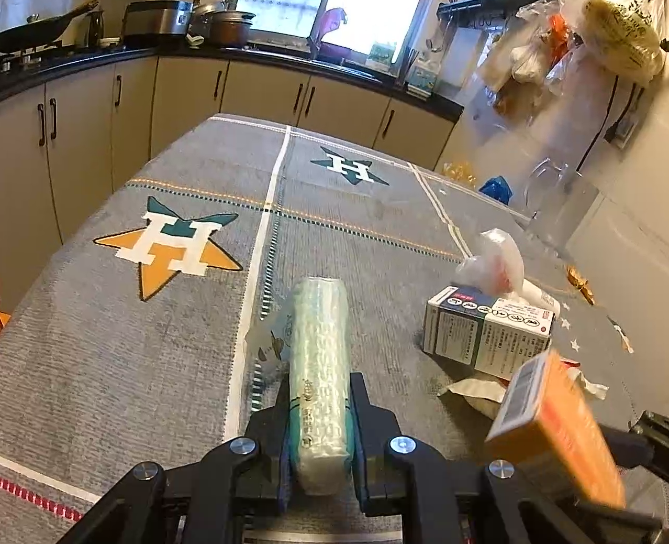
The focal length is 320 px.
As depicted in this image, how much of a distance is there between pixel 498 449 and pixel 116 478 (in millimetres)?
140

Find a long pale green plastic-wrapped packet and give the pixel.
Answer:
[318,328]

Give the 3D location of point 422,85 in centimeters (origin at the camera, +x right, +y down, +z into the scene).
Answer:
(50.4, -107.2, 157.1)

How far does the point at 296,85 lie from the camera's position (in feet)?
4.043

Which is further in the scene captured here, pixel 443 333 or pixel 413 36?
pixel 413 36

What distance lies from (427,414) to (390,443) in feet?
0.316

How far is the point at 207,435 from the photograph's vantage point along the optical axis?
0.369ft

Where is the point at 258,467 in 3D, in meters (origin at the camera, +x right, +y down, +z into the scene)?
(-0.019, 0.048, 0.068)

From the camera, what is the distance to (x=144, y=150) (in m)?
1.293

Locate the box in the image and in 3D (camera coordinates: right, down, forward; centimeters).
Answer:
(556, 428), at (7.3, 4.9, 7.7)

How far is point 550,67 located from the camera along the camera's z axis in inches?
26.10

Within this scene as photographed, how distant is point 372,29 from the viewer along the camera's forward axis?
1513 millimetres

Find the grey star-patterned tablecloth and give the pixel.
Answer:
(116, 349)

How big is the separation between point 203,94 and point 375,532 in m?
1.568

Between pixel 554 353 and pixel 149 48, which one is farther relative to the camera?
pixel 149 48

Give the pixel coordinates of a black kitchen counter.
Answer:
(64, 61)

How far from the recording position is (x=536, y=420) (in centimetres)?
7.7

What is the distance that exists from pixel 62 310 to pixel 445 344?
22.2cm

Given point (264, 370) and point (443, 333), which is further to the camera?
point (443, 333)

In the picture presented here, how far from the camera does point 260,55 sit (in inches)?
45.17

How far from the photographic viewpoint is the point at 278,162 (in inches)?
13.71
